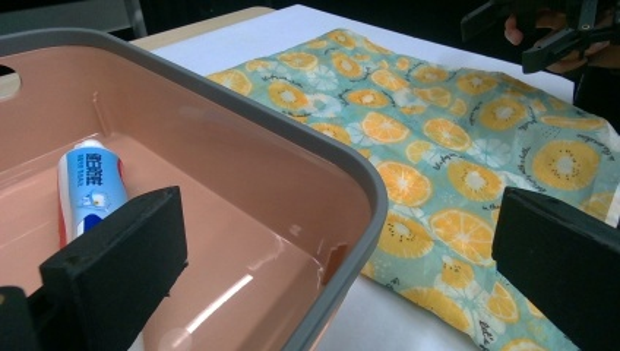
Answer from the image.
**Is the point at 328,29 nearer the camera than the point at 500,183, or is it the reverse?**
point at 500,183

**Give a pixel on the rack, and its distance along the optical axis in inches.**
Rack not visible

**distance camera the point at 426,163
(in inches) Number only.**
11.4

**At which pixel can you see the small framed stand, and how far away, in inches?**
No small framed stand visible

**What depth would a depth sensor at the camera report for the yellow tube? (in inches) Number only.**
No yellow tube visible

**How far off is the tube from whoever took this picture? (in inches) Number only.**
7.2

